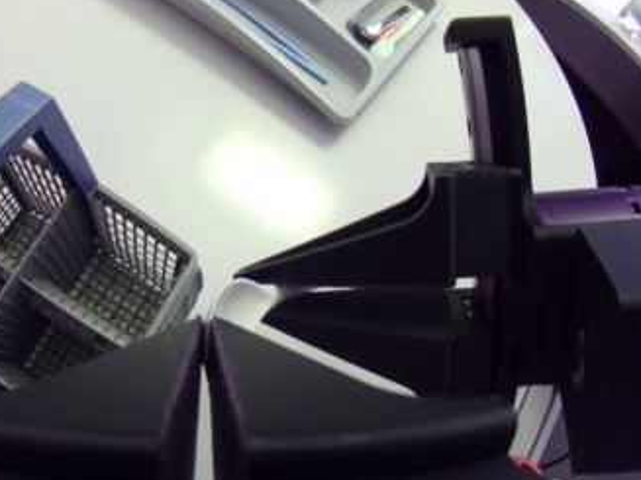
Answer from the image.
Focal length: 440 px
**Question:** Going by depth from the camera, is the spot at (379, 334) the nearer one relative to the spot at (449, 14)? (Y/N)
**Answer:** Y

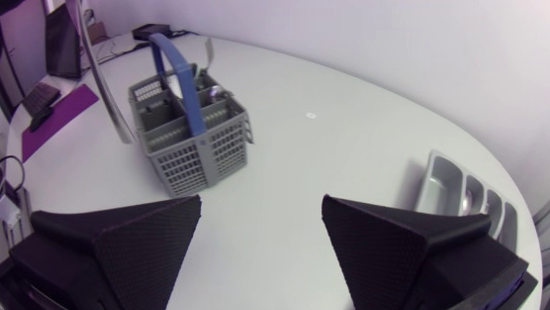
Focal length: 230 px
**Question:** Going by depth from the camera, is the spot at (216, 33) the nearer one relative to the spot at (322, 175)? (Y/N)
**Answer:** N

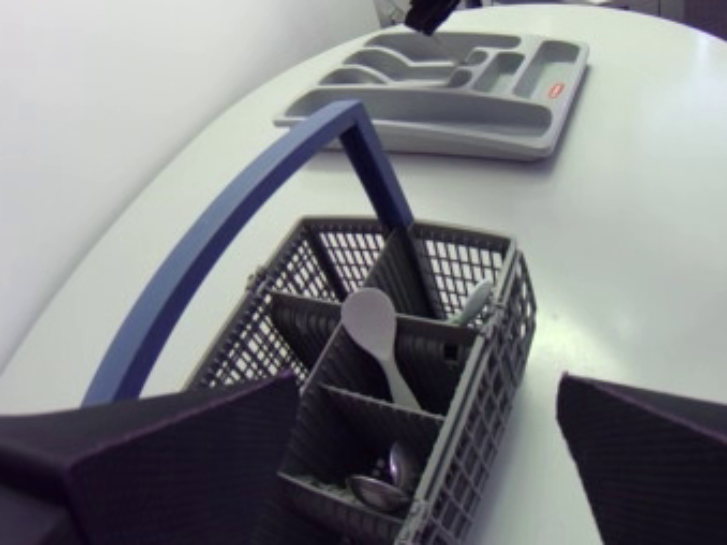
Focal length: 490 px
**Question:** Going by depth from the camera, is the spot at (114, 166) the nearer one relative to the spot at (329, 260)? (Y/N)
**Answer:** N

